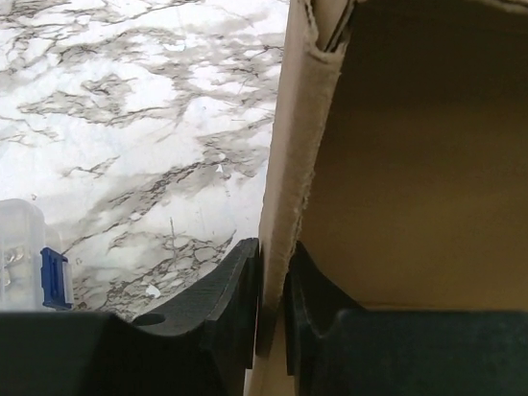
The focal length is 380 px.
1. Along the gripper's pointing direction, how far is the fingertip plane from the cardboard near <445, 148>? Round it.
1 inch
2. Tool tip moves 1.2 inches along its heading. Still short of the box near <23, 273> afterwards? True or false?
false
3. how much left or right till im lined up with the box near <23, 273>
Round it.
5 inches left
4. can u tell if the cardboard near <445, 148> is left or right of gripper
right
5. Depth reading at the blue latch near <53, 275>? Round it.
7 inches
